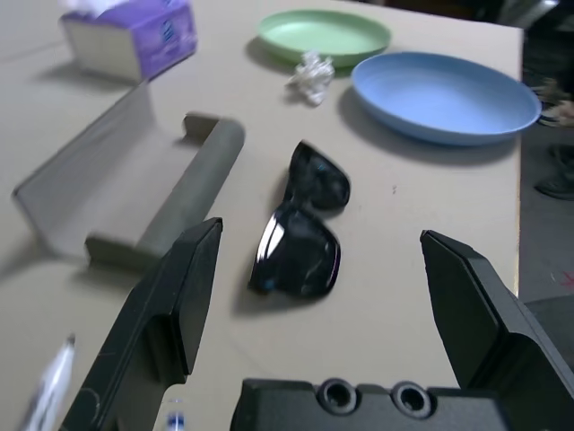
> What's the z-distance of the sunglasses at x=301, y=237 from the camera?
I'd say 9.3 inches.
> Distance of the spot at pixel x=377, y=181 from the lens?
Close to 11.7 inches.
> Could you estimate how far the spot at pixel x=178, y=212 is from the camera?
The depth is 9.2 inches.
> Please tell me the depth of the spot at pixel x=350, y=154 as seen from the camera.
Approximately 12.9 inches.
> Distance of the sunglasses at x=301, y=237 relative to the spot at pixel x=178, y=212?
Somewhere around 3.3 inches.
